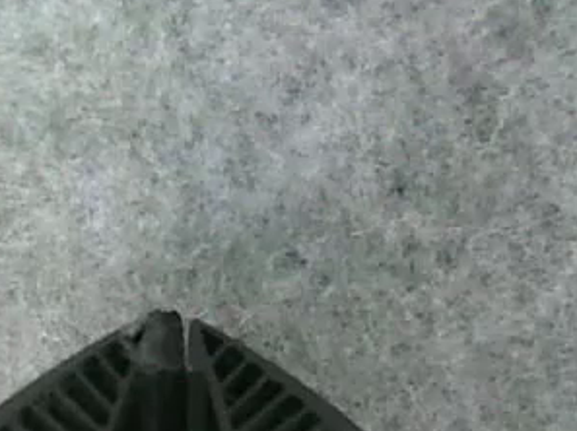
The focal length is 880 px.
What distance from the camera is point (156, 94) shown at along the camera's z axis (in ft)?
0.514

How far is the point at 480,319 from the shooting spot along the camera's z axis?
158 millimetres

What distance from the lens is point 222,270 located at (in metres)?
0.154

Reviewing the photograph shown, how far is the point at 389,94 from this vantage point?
15.8 cm

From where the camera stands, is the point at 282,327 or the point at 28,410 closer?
the point at 28,410

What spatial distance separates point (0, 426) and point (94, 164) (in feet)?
0.206

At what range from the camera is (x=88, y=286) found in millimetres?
153

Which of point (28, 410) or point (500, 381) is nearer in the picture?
point (28, 410)

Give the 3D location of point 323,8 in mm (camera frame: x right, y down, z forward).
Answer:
(6, -37, 158)

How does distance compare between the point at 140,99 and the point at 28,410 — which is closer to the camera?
the point at 28,410

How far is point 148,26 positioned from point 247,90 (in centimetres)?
2.1

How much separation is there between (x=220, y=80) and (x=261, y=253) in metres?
0.032

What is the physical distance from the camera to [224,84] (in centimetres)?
15.7

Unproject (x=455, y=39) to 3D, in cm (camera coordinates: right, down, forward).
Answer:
(3.0, -3.1, 16.0)

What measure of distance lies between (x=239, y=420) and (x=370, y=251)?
0.052m

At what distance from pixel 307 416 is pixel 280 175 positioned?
5.6cm

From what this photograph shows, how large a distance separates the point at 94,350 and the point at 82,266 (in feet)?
0.110

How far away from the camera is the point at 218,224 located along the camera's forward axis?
6.09 inches

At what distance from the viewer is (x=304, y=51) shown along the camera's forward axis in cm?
15.8

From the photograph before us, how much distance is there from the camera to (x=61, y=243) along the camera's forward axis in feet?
0.500

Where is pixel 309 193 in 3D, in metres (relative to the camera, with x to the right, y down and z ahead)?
(0.004, -0.004, 0.157)
